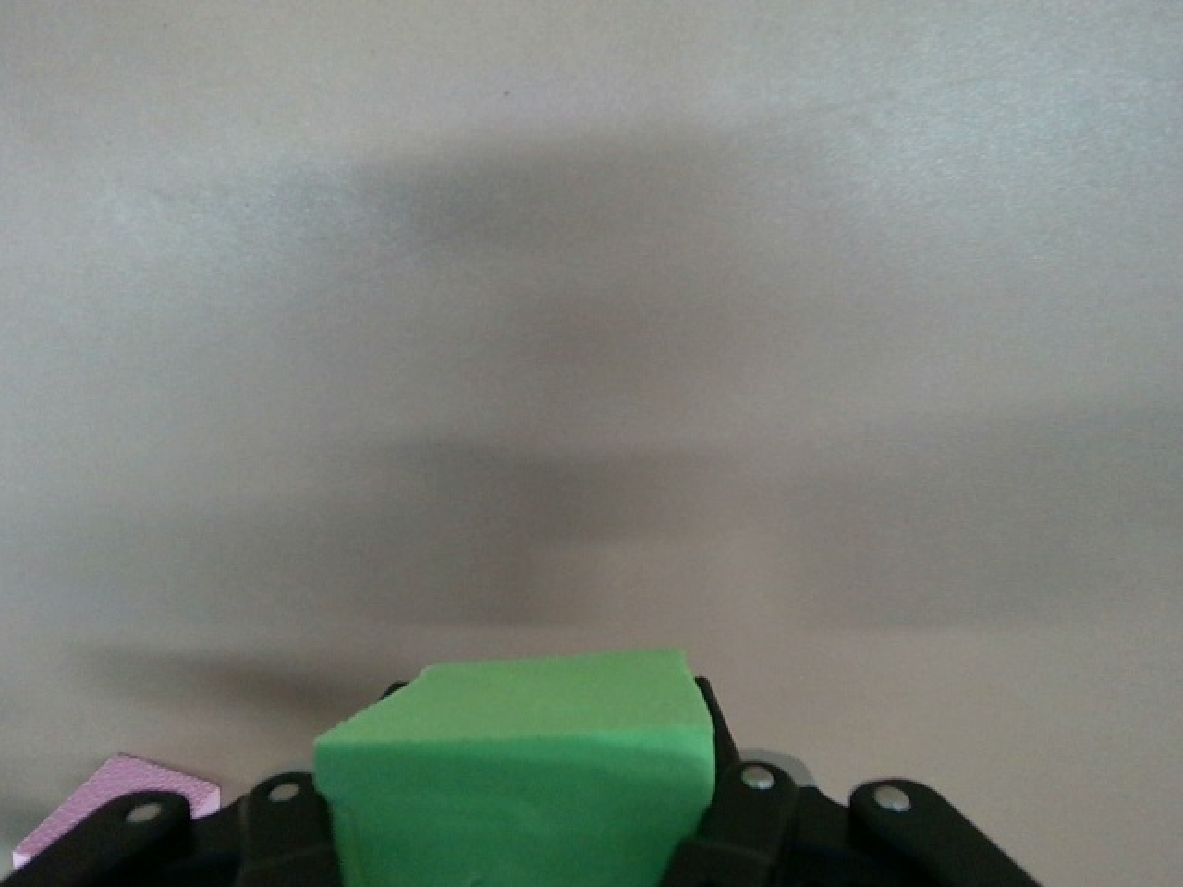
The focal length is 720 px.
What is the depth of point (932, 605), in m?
0.258
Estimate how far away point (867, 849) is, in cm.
10.0
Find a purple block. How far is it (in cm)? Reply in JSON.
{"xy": [124, 775], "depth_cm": 36.3}
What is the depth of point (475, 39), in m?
0.220
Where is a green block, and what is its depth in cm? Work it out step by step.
Pixel: (524, 771)
Endpoints: (315, 768), (714, 768)
Size in the image = 714 − 315 = 399 px
Actual size ≈ 6.0 cm
Distance from the camera = focal length × actual size ÷ size in the image = 720 × 6.0 ÷ 399 = 10.8 cm
